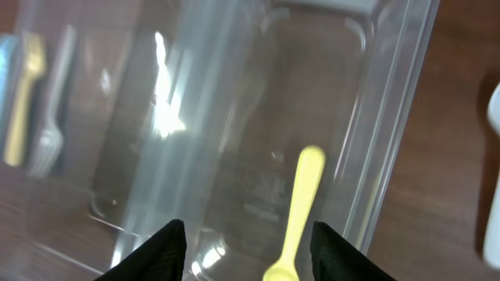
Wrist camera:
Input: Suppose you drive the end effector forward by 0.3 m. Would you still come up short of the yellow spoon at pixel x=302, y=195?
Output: No
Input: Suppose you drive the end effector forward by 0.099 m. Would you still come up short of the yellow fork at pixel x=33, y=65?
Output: Yes
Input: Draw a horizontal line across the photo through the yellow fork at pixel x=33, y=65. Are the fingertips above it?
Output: No
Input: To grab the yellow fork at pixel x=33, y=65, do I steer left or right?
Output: left
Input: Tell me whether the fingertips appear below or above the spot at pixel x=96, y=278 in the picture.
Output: Above
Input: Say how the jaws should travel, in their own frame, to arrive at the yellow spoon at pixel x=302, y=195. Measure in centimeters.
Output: right 4.9, down 6.9, forward 11.4
